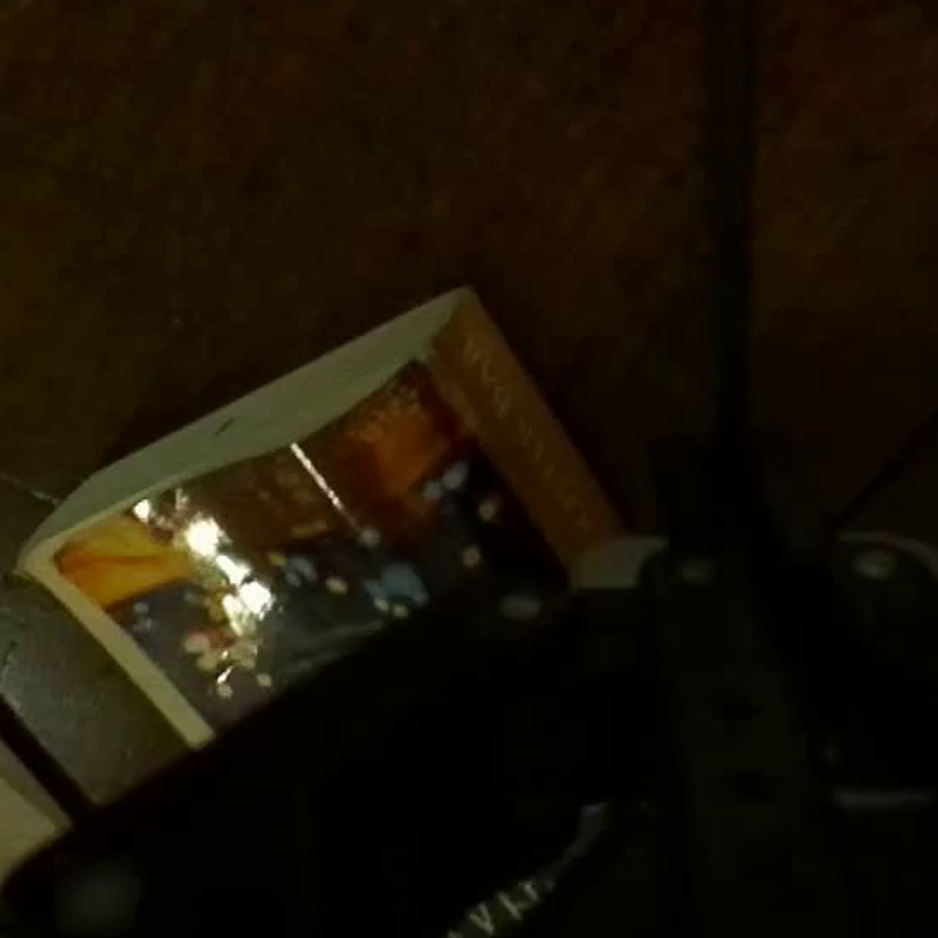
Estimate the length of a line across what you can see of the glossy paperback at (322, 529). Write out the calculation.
True span ≈ 11.2 cm
Edges: (99, 645), (550, 412)
Span in pixels = sqrt((550 - 99)^2 + (645 - 412)^2) = 508 px
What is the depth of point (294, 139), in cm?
24.3
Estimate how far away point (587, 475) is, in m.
0.265
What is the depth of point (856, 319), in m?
0.242
